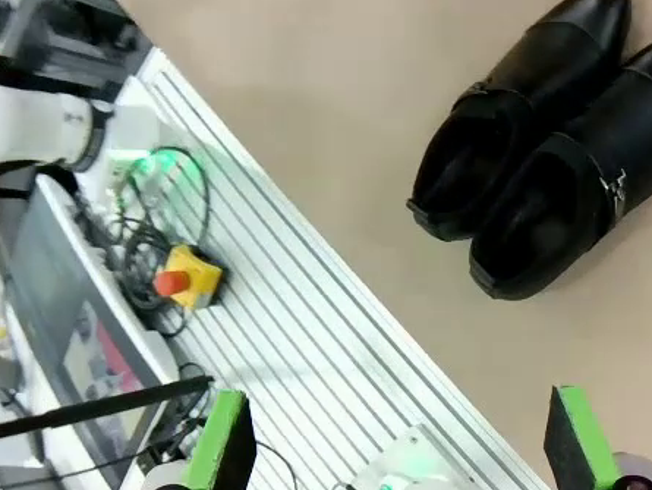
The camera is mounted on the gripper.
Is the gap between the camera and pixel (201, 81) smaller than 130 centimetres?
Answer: yep
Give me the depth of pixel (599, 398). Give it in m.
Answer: 0.40 metres
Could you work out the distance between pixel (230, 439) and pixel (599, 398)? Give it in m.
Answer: 0.38 metres
